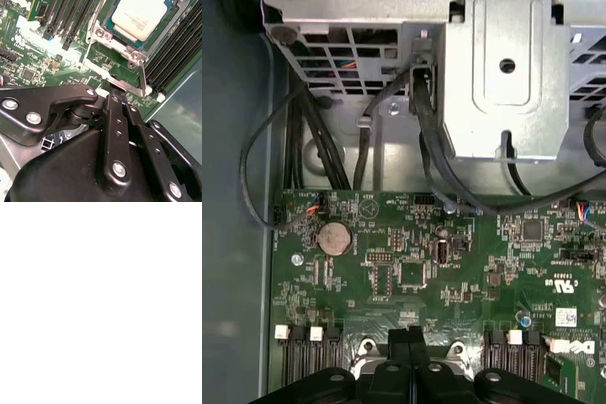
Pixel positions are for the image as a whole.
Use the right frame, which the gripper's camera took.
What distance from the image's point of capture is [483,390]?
0.103 meters

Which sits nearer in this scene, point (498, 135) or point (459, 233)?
point (498, 135)

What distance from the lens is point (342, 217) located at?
8.20 inches

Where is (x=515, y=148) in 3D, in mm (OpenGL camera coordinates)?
(42, 20, -130)

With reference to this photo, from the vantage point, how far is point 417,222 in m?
0.209

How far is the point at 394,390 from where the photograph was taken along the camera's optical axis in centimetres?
9.0

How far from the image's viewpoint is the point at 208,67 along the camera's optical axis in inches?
5.31

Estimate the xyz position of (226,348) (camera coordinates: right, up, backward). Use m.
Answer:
(-0.086, -0.071, -0.156)

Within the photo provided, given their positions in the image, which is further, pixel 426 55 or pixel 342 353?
pixel 342 353

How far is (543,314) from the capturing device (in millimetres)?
210

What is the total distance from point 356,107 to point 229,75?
9.0 cm

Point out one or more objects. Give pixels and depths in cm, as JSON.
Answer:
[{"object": "metal drive cage", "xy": [507, 76], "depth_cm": 13.0}, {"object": "green motherboard", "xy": [406, 269], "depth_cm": 20.8}]

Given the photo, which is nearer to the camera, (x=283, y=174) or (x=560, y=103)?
(x=560, y=103)

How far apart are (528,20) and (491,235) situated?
121 mm

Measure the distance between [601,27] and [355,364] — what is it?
8.32 inches

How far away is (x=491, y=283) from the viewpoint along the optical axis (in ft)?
0.680

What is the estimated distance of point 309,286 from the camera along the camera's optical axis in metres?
0.206

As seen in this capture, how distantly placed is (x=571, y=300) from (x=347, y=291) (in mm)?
139
